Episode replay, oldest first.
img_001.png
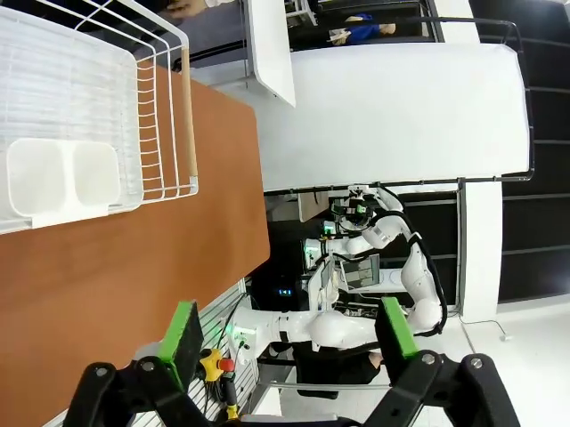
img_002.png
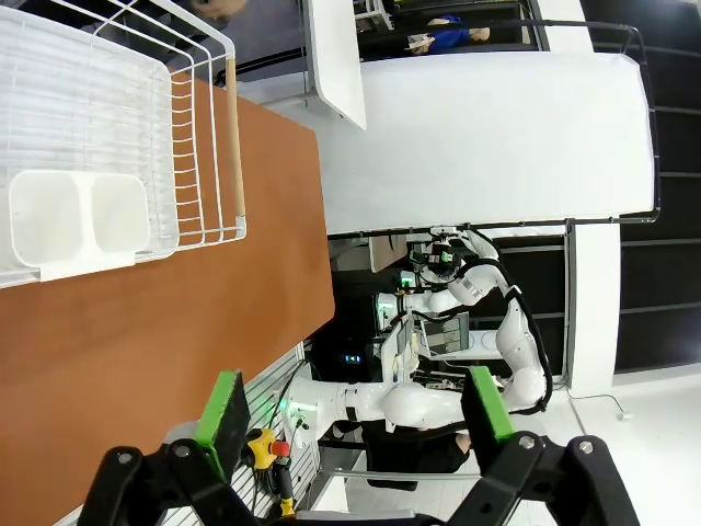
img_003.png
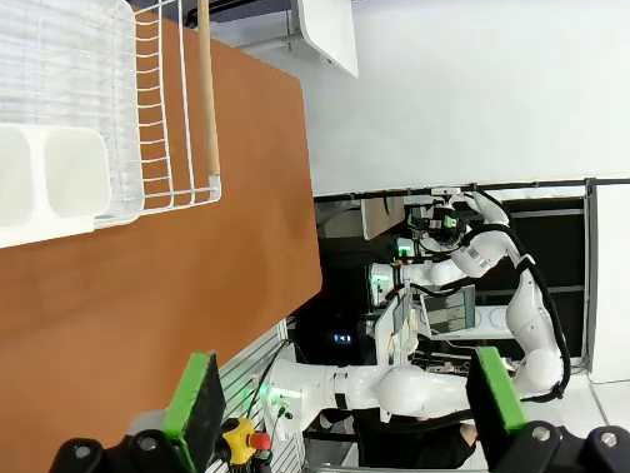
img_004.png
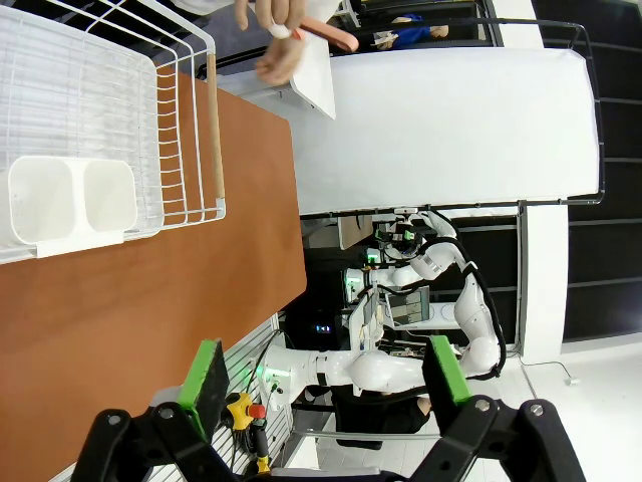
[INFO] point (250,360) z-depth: 99 cm
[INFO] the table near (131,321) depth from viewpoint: 50 cm
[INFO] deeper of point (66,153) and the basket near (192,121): the basket near (192,121)
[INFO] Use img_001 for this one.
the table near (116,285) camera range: 50 cm
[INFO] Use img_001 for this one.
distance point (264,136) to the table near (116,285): 144 cm
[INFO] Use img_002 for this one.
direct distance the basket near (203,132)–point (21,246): 43 cm
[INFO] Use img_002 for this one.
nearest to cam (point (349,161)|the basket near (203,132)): the basket near (203,132)
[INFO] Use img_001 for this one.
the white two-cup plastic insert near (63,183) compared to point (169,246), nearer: the white two-cup plastic insert near (63,183)
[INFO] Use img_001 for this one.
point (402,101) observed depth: 157 cm
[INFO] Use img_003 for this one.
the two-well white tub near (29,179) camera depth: 29 cm
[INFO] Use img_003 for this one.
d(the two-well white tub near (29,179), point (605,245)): 437 cm
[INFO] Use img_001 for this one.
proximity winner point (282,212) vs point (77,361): point (77,361)
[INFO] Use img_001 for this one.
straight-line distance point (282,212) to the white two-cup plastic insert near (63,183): 212 cm
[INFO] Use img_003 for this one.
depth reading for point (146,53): 60 cm
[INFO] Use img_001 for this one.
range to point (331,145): 171 cm
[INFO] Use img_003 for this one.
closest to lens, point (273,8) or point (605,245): point (273,8)
